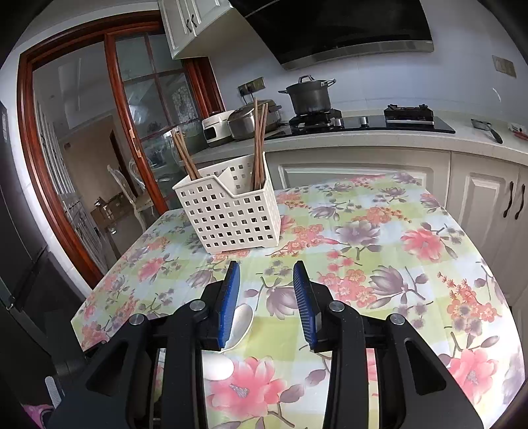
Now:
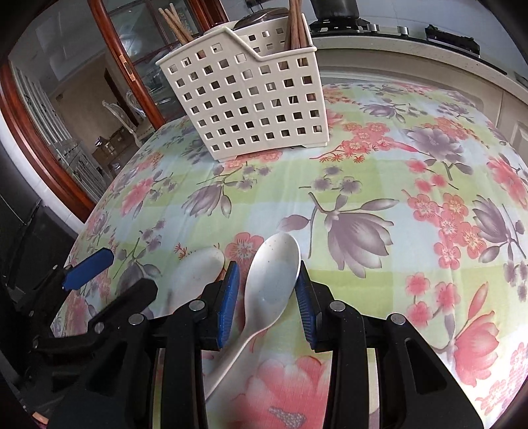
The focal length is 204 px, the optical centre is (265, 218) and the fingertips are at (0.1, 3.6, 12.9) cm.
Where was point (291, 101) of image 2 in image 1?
[252, 220]
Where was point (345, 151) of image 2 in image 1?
[288, 249]
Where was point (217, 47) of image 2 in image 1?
[209, 186]
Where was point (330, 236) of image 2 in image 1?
[268, 300]
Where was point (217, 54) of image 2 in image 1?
[209, 190]
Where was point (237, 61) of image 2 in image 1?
[221, 196]
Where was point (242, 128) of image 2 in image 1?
[224, 235]
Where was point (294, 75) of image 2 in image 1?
[253, 206]
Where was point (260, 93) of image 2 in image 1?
[234, 216]
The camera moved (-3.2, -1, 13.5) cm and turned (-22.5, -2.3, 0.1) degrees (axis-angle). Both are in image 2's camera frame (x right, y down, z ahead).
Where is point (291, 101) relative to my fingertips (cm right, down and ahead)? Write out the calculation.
Same point in image 1: (252, 220)
Lens distortion: too large to triangulate
Depth ≈ 17.2 cm
Right of the camera ≈ 2.5 cm
Down from the camera ≈ -11.2 cm
Offset = (right, down, depth) - fingertips = (2.5, -11.2, 17.2) - (0.1, 3.6, 12.9) = (2.4, -14.8, 4.3) cm
Is that point where the fingertips would close? no
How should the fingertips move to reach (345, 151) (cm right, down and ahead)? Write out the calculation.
Same point in image 1: (288, 249)
Lens distortion: too large to triangulate
Depth ≈ 19.2 cm
Right of the camera ≈ 8.3 cm
Down from the camera ≈ -6.9 cm
Offset = (right, down, depth) - fingertips = (8.3, -6.9, 19.2) - (0.1, 3.6, 12.9) = (8.2, -10.5, 6.3) cm
Is that point where the fingertips would close? no
